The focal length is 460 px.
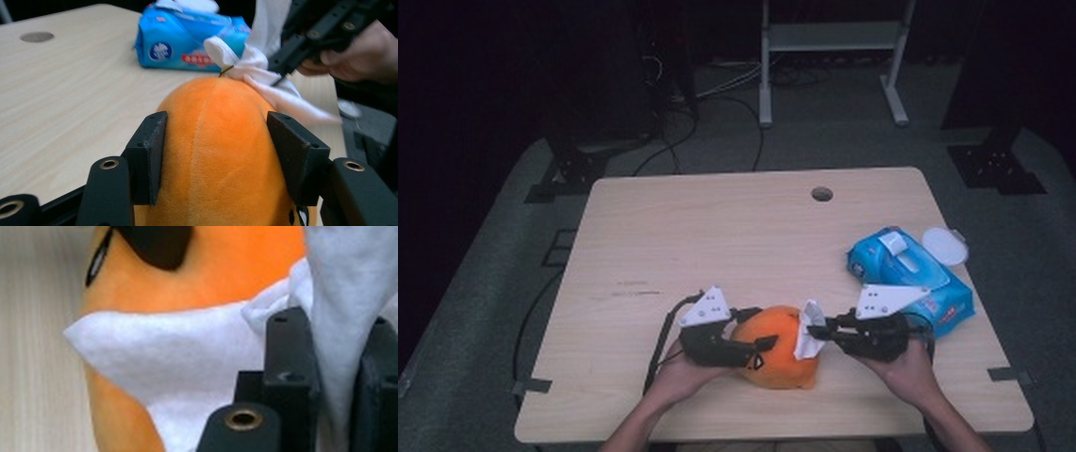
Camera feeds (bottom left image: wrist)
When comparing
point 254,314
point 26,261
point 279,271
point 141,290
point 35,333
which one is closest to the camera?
point 254,314

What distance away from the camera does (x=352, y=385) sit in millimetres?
80

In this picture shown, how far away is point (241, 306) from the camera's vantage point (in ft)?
0.34

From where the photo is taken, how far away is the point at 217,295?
12.7 cm

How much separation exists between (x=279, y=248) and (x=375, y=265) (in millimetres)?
55

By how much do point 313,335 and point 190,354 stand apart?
27mm

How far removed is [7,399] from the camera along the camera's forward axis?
24.4cm

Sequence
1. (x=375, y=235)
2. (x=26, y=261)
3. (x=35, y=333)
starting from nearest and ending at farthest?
(x=375, y=235) < (x=35, y=333) < (x=26, y=261)

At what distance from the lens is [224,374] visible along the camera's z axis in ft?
0.33

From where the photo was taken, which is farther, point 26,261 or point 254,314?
point 26,261

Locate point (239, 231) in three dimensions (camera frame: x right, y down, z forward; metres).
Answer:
(0.011, -0.029, 0.125)

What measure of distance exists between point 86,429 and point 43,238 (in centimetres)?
16.3

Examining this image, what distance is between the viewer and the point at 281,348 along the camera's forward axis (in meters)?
0.08

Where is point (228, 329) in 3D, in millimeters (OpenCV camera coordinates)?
(7, -2, 98)

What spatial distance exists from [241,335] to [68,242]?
0.25 meters

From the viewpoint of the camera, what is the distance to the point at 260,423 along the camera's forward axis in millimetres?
65

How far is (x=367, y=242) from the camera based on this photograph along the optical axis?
6.8 cm

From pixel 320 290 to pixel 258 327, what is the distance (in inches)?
0.85

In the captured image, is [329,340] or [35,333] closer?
[329,340]

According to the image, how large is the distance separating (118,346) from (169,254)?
0.04m

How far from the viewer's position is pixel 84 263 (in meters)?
0.31

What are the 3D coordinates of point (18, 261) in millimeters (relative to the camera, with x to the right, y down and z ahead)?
(-114, -51, 318)
